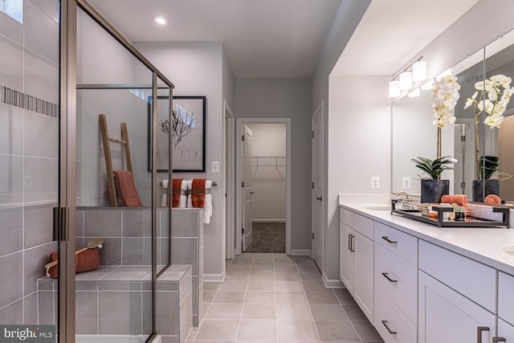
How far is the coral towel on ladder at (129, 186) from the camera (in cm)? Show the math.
Opposite edges: (120, 170), (131, 207)
True span ≈ 22.9 cm
Span in the image = √((131 − 120)² + (207 − 170)²) = 39 px
Focal length ≈ 290 px
Distance = focal length × true span ÷ span in the image = 290 × 22.9 ÷ 39 = 170.3 cm
